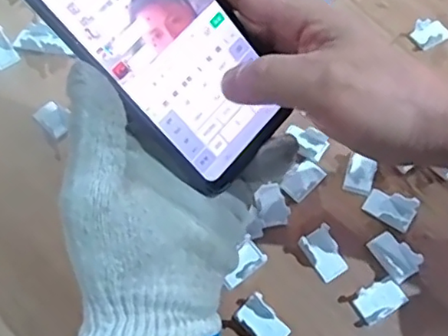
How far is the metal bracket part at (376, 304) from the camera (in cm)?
34.9
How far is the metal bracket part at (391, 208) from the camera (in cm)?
37.6
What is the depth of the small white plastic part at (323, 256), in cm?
35.9
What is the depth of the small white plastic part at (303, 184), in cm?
39.0
